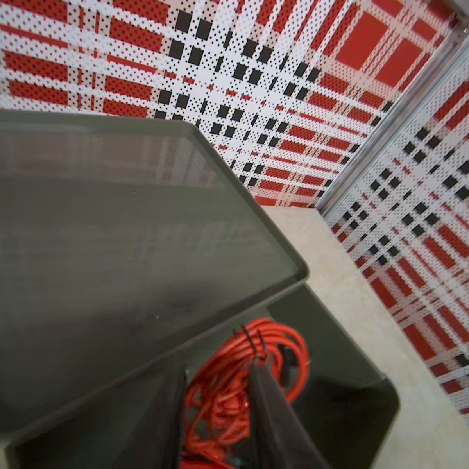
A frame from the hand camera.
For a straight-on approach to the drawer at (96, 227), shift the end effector 7.4 cm to the left and 1.6 cm up.
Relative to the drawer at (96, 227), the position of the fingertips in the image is lower.
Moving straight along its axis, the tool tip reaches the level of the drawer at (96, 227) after 8.6 cm.
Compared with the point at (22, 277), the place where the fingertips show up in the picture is lower.
